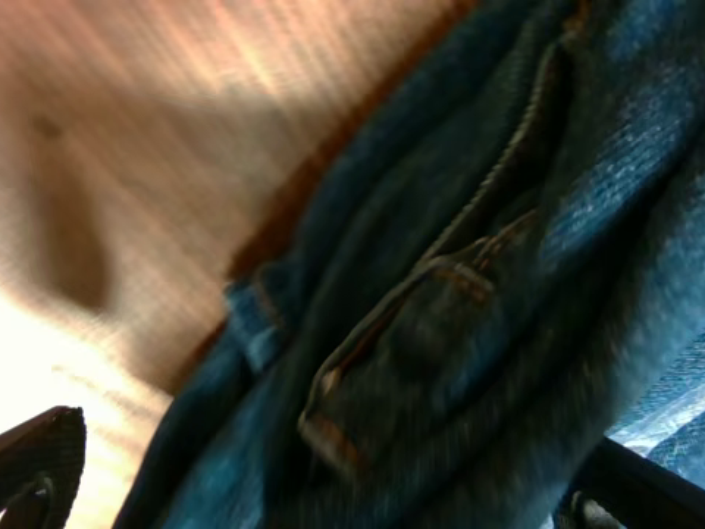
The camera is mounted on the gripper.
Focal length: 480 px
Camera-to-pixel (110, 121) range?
9.5 cm
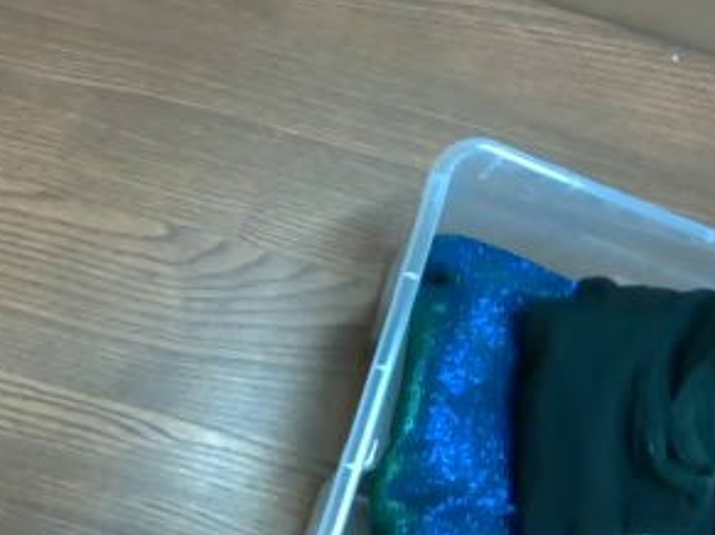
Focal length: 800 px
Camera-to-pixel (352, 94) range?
58.5 cm
